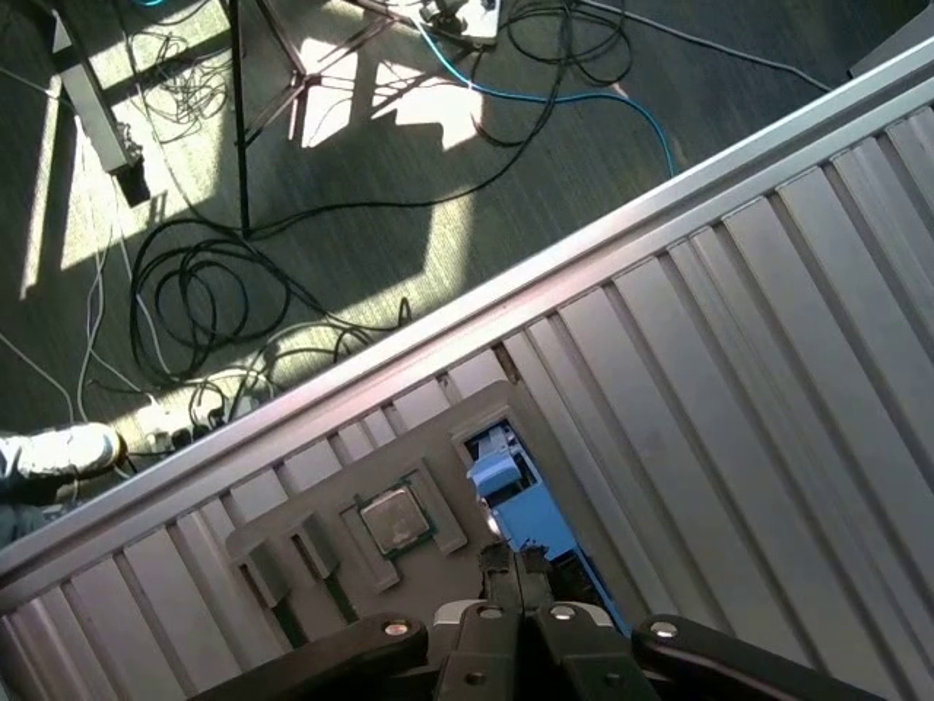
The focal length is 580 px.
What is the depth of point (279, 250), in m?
1.210
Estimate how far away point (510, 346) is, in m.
0.365
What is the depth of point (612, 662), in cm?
9.4
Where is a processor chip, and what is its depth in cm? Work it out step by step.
Location: (394, 517)
Edge pixels: (371, 533), (419, 507)
Size in the image = √((419 - 371)² + (533 - 507)²) = 55 px
Physical size ≈ 3.3 cm
Distance from the camera = focal length × physical size / size in the image = 580 × 3.3 / 55 = 34.8 cm
